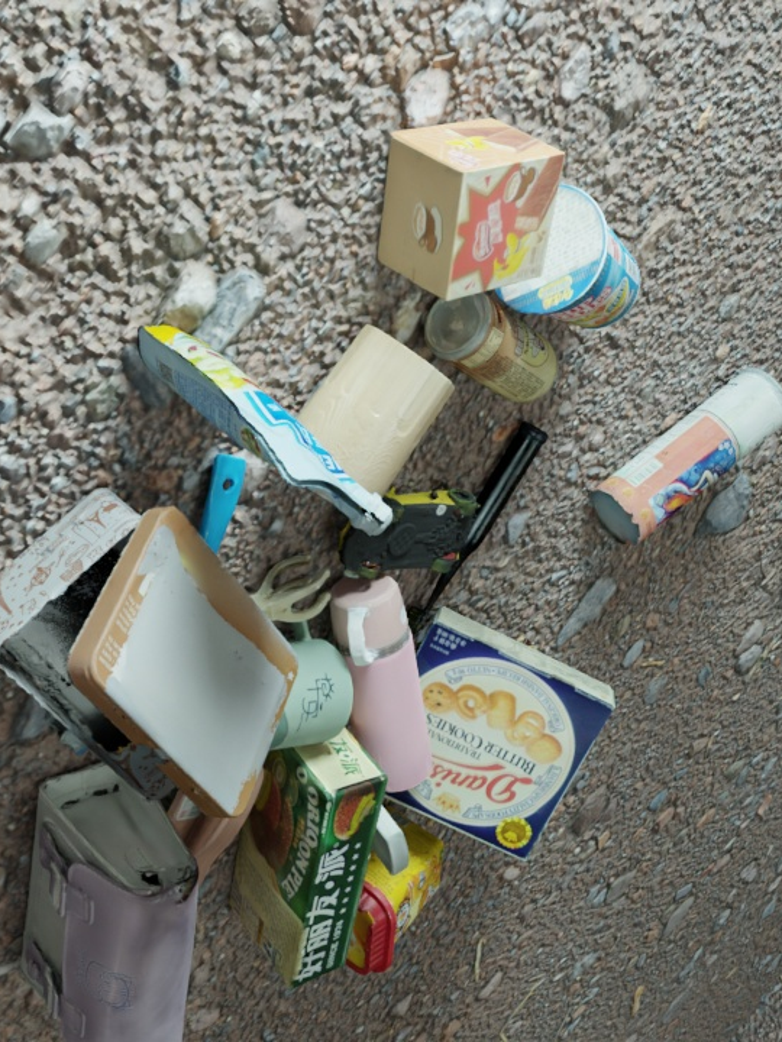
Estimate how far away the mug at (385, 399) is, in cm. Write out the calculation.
Edge pixels: (418, 354), (336, 461)
Physical span ≈ 9.9 cm
Apparent span = √((418 − 336)² + (461 − 354)²) = 135 px
Focal length ≈ 1330 px
Depth = focal length × physical span / apparent span = 1330 × 9.9 / 135 = 97.5 cm
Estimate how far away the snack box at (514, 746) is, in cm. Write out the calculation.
Edge pixels: (418, 646), (601, 731)
Physical span ≈ 18.5 cm
Apparent span = √((601 − 418)² + (731 − 646)²) = 202 px
Depth = focal length × physical span / apparent span = 1330 × 18.5 / 202 = 121.8 cm
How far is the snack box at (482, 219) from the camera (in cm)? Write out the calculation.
Edge pixels: (384, 186), (558, 186)
Physical span ≈ 11.9 cm
Apparent span = 558 − 384 = 174 px
Depth = focal length × physical span / apparent span = 1330 × 11.9 / 174 = 91.0 cm
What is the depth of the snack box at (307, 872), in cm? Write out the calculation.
Edge pixels: (350, 732), (286, 984)
Physical span ≈ 22.7 cm
Apparent span = √((350 − 286)² + (984 − 732)²) = 260 px
Depth = focal length × physical span / apparent span = 1330 × 22.7 / 260 = 116.1 cm
